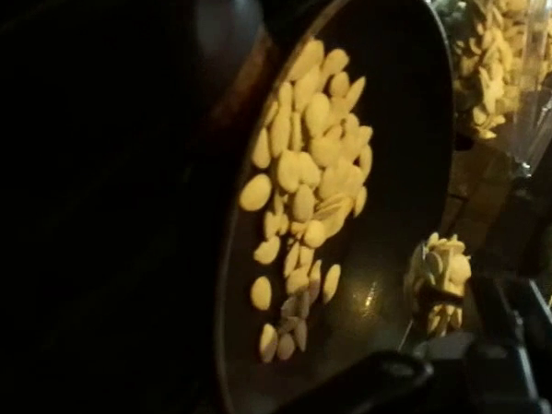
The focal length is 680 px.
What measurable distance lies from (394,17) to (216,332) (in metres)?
0.151

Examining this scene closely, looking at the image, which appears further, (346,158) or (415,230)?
(415,230)

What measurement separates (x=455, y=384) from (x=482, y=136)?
0.327 metres

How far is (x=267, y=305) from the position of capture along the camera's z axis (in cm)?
29.6

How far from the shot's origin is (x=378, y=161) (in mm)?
355

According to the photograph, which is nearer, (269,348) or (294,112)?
(294,112)

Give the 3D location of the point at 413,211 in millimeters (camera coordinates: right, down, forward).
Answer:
(75, 2, 365)

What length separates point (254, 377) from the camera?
0.966ft

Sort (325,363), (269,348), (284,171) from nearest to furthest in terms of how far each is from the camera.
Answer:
(284,171)
(269,348)
(325,363)

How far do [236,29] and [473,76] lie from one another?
0.721 ft

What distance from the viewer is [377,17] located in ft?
0.934

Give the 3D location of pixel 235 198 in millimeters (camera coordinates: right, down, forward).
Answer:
(-14, -3, 242)

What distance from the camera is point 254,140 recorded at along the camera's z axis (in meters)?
0.237

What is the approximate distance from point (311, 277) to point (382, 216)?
67mm

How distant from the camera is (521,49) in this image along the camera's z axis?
1.482 ft

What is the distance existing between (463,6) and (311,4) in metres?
0.166

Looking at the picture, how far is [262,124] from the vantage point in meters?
0.237

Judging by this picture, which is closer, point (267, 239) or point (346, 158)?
point (267, 239)

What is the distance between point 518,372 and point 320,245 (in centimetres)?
21.0

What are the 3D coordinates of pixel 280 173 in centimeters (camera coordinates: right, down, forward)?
(0.2, -1.3, 27.3)

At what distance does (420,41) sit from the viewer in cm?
30.5

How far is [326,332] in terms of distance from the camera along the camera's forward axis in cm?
34.6

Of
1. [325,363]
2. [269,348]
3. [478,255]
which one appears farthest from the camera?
[478,255]
